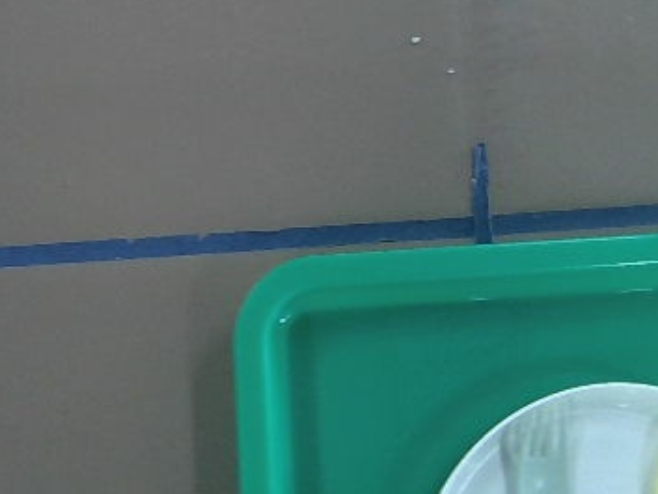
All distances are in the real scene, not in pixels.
The Euclidean distance from pixel (x=478, y=58) to pixel (x=403, y=412) measures 17.3 centimeters.
The Euclidean distance from pixel (x=138, y=116) to pixel (x=506, y=84) measures 17.8 centimeters.
The Euclidean distance from pixel (x=554, y=181) to pixel (x=562, y=327) measures 6.9 centimeters.
The estimated depth of pixel (x=506, y=84) from the camera is 42.5 centimeters.
